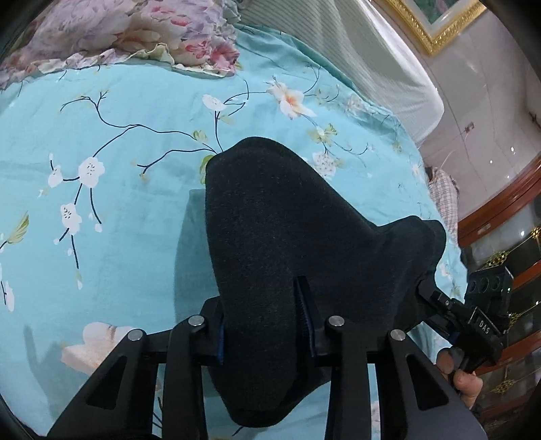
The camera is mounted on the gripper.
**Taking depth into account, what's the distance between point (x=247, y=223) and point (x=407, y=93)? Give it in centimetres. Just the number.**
77.3

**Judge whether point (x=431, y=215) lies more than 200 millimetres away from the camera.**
Yes

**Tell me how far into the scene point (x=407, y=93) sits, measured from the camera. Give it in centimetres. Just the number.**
48.5

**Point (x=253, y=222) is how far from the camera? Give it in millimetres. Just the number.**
113

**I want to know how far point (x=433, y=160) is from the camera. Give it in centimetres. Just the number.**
111.4

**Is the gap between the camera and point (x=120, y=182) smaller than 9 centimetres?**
No

